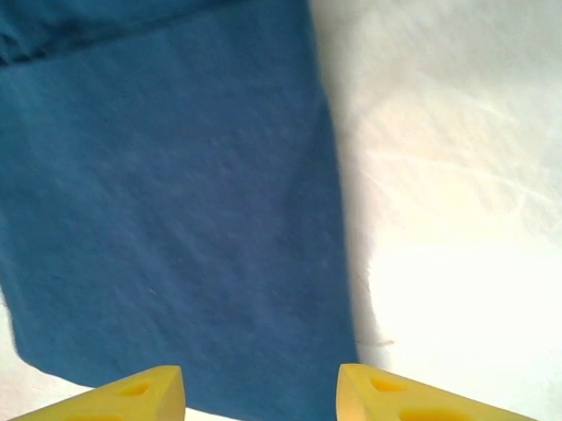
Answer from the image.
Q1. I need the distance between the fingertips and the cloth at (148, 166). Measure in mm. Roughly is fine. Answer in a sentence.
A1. The cloth at (148, 166) sits 118 millimetres from the gripper's fingertips.

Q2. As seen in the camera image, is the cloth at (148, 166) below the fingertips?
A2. No.

